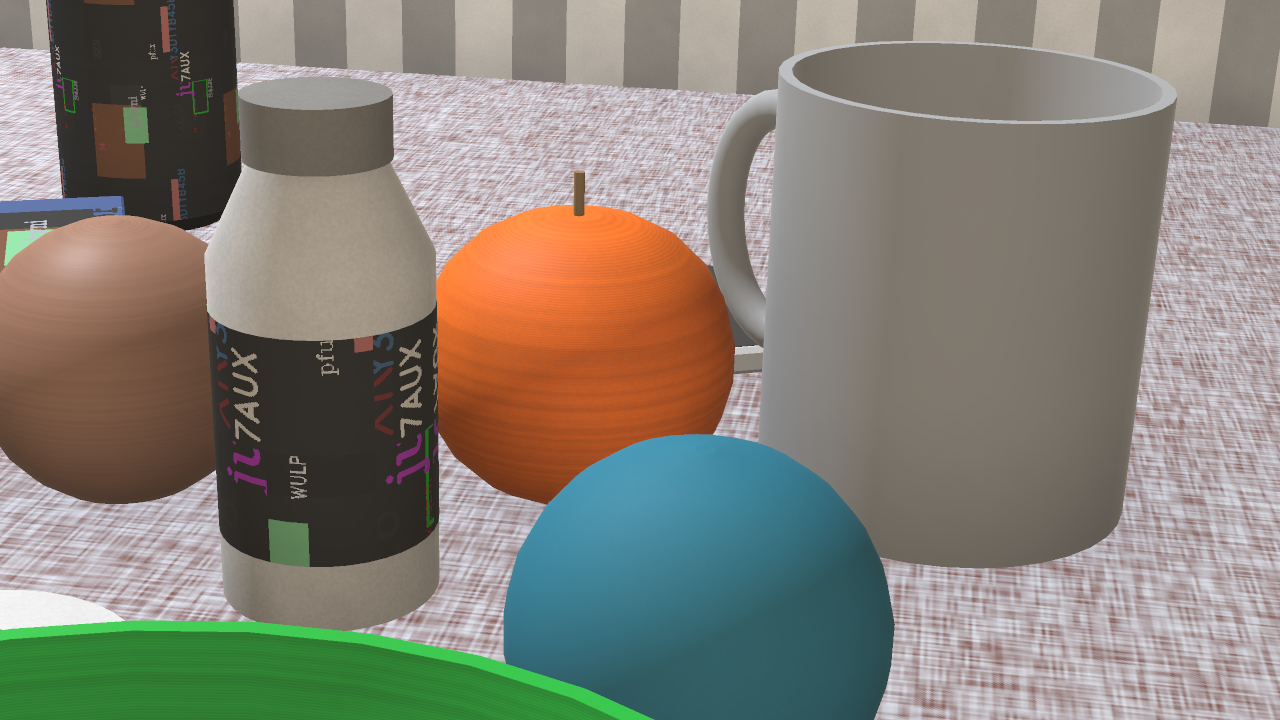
Between the ball seen at (108, 360) and the point at (569, 577), the object deeper in the scene is the ball seen at (108, 360).
The depth of the bottle seen at (323, 364) is 14.1 in.
From where the picture was taken, the point at (753, 44) is about 33.9 in away.
In the real scene, the ball seen at (108, 360) and the mug seen at (952, 286) are separated by 7.1 in, point to point.
Seen from the camera, of the point at (900, 222) and the point at (406, 114) the further one is the point at (406, 114).
From the lens, the mug seen at (952, 286) is about 15.4 in away.
The distance from the camera to the point at (792, 151) is 16.2 in.
The range from the camera to the point at (711, 365) is 16.4 in.
